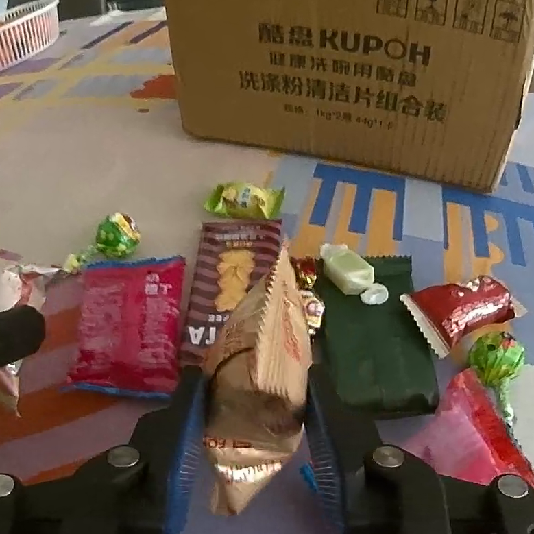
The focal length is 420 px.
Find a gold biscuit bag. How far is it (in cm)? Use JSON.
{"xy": [261, 355], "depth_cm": 10.5}
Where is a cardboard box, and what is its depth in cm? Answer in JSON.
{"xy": [391, 55], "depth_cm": 20.9}
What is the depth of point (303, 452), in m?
0.151
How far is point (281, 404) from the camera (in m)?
0.104
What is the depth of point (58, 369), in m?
0.183
